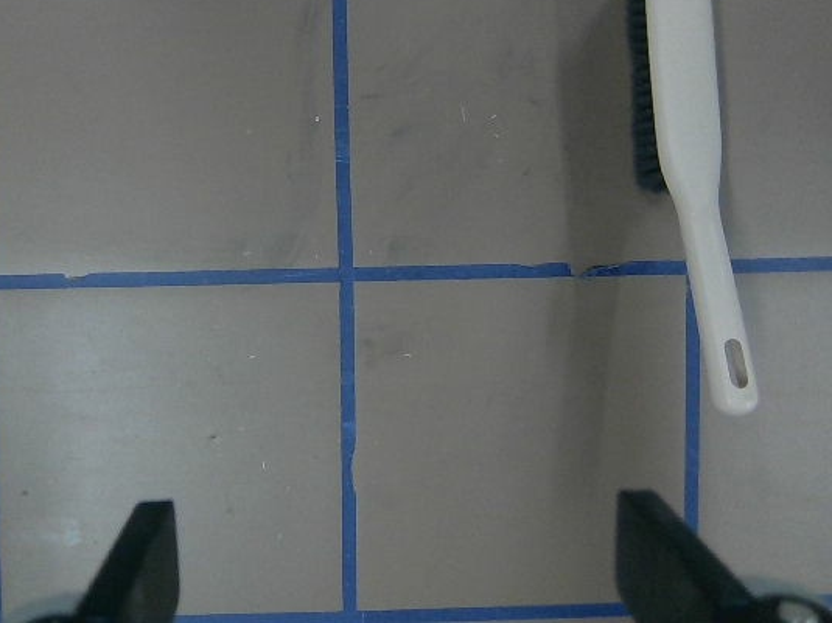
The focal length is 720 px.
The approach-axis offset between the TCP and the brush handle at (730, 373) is 253 millimetres.
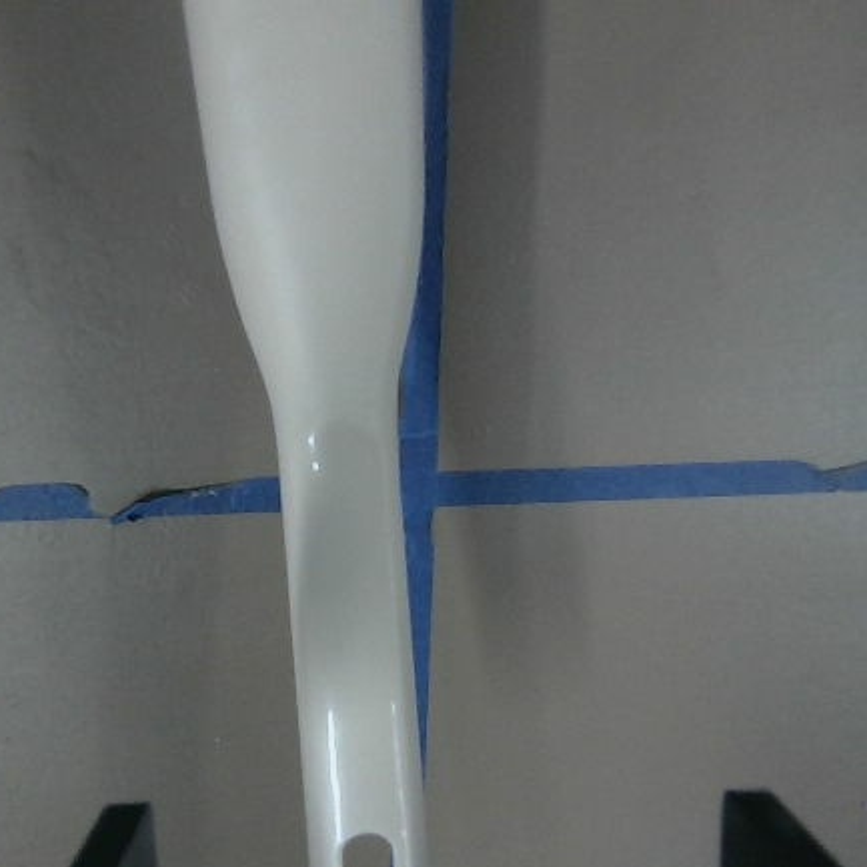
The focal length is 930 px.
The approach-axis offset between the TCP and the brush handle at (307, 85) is 5 millimetres.
